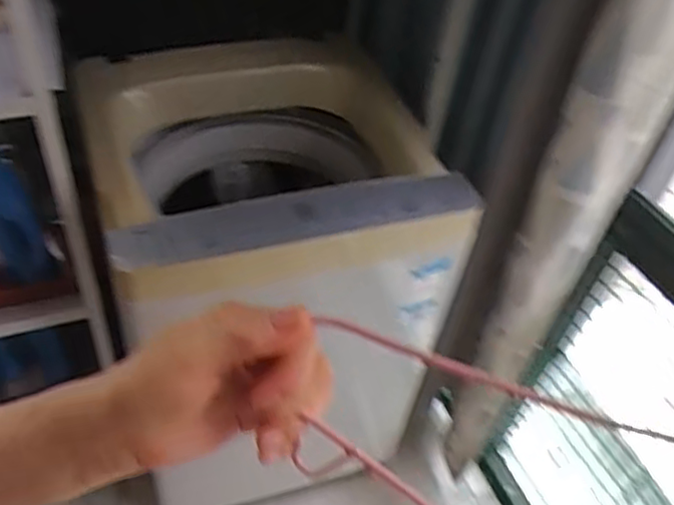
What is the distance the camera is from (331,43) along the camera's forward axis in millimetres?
1160

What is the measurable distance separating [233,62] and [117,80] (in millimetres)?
193

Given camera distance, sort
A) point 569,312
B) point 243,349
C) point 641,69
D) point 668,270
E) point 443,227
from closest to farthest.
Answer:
point 243,349
point 641,69
point 443,227
point 668,270
point 569,312

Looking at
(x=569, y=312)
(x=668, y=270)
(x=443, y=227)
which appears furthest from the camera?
(x=569, y=312)

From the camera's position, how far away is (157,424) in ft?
0.98

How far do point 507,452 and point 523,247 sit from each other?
65.4cm

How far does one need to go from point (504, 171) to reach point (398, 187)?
294 millimetres

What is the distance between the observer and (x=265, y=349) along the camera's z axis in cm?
29.2

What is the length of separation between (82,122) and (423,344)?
2.359ft

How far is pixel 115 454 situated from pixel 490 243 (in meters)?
1.00

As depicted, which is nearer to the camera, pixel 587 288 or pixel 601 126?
pixel 601 126

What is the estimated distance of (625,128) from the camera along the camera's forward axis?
88.0 centimetres

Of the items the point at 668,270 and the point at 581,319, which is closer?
the point at 668,270

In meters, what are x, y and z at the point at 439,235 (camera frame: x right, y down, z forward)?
(0.148, -0.023, 0.957)

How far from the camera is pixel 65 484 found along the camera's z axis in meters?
0.32

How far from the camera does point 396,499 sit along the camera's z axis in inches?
56.15

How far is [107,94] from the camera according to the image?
105.9 cm

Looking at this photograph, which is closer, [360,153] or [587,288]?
[587,288]

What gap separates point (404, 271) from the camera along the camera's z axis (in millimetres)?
969

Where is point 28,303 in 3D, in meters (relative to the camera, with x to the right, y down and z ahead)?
(-0.558, 0.091, 1.105)

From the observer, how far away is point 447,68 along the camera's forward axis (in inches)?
43.65

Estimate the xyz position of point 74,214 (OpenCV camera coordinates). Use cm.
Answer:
(-53.1, -7.7, 125.6)

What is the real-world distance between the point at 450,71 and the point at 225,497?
936 mm
